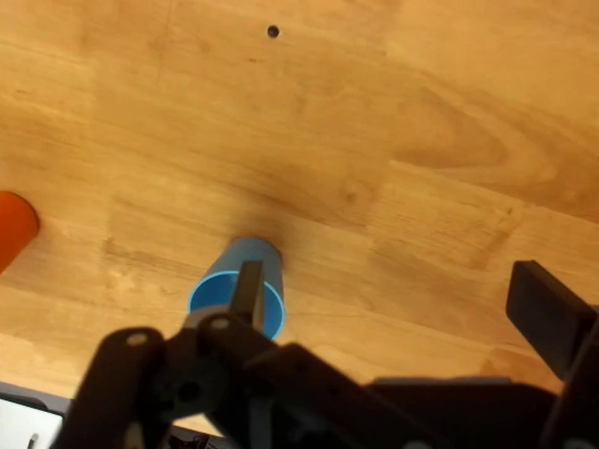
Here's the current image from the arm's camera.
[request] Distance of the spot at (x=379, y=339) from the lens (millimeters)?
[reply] 475 millimeters
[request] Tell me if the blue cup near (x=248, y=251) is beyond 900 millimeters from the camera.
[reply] no
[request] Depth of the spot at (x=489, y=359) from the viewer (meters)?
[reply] 0.477 meters
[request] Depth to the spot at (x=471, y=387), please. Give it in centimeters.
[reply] 9.3 centimeters
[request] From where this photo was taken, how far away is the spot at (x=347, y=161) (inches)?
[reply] 15.6 inches
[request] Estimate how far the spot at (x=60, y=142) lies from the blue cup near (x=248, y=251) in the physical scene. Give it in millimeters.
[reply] 190 millimeters
